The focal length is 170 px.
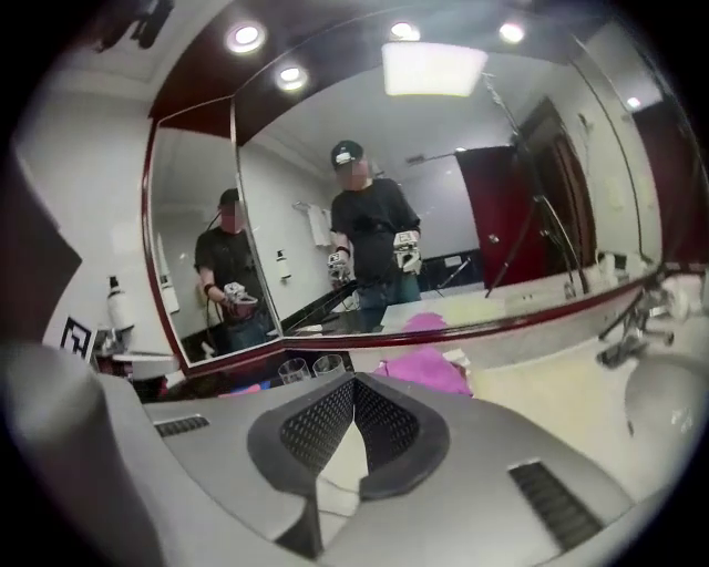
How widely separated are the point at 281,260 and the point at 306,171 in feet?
3.580

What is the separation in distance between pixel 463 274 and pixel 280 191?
2.480 meters

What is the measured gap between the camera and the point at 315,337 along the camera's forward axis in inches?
18.25

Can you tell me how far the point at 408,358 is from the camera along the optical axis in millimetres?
319

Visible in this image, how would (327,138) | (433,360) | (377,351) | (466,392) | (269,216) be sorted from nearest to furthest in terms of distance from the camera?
1. (466,392)
2. (433,360)
3. (377,351)
4. (269,216)
5. (327,138)

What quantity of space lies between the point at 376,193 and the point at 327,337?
83.2cm

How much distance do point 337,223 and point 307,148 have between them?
888 millimetres

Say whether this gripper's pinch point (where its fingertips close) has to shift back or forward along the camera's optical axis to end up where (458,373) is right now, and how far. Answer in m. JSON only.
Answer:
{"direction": "forward", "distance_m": 0.139}

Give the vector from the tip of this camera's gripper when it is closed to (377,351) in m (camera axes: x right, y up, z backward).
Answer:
(0.057, -0.108, -0.292)

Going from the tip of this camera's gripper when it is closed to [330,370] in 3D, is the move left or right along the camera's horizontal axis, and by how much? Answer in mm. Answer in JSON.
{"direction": "left", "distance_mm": 63}

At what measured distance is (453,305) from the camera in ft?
2.479

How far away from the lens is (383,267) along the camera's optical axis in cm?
95.7

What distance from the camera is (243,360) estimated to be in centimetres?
45.9

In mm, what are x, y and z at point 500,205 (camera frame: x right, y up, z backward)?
(1313, 756, -1152)

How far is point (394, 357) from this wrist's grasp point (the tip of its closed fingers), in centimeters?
31.5

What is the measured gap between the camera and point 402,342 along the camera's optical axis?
1.221 ft

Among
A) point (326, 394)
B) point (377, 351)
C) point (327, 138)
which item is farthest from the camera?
point (327, 138)

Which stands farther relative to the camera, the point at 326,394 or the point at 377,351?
the point at 377,351

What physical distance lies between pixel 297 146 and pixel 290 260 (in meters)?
1.020

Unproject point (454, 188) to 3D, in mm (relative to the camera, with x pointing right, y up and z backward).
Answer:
(1369, 1387, -1933)

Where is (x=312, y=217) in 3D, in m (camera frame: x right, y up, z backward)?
(-0.368, 0.585, -1.301)

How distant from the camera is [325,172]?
1.625m

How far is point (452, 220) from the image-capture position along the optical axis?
81.12 inches

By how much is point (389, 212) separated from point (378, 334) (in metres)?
0.749

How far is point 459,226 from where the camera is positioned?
2056mm

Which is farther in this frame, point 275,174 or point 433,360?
point 275,174

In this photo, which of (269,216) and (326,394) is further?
(269,216)
